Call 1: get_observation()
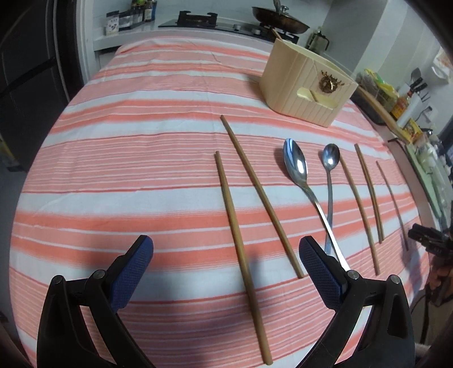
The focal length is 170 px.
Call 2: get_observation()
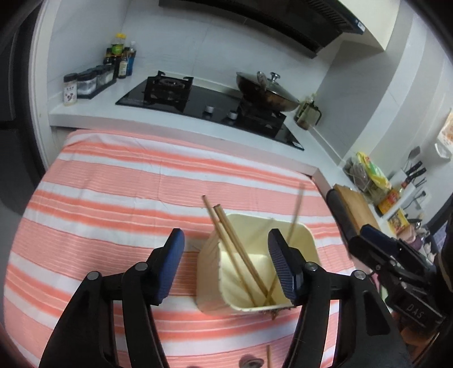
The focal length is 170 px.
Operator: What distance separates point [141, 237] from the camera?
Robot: Roughly 279 millimeters.
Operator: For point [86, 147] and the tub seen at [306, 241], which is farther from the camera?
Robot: That's point [86, 147].
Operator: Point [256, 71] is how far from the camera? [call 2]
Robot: About 848 millimeters.
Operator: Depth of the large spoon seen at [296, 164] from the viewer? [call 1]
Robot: The large spoon seen at [296, 164] sits about 207 millimeters away.
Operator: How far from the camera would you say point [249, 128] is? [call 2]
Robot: Point [249, 128] sits about 621 millimeters away.
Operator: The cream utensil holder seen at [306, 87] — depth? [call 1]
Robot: It's roughly 240 millimeters from the lens.
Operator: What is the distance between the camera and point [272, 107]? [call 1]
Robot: Around 293 millimeters.
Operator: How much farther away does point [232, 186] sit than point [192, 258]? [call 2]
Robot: It's 166 millimeters deeper.
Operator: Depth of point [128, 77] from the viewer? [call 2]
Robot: About 682 millimeters.
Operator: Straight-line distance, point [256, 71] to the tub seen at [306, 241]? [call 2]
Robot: Roughly 970 millimeters in a straight line.
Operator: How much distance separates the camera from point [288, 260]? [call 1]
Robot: Roughly 157 millimeters from the viewpoint.
